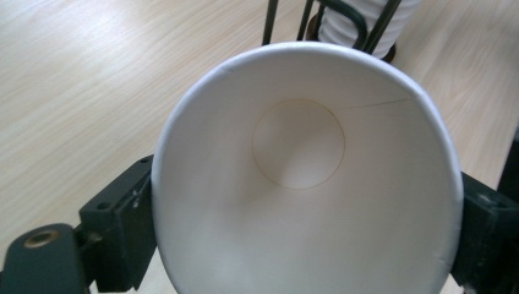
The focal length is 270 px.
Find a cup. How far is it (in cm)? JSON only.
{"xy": [306, 184], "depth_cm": 15.2}
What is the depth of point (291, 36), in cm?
31.8
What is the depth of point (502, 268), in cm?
6.5
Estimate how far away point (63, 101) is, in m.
0.25
